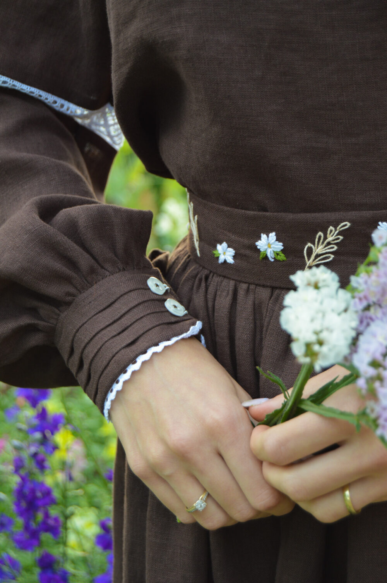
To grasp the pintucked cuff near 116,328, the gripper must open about 0.056 m.
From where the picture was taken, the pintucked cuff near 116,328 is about 0.474 m away.
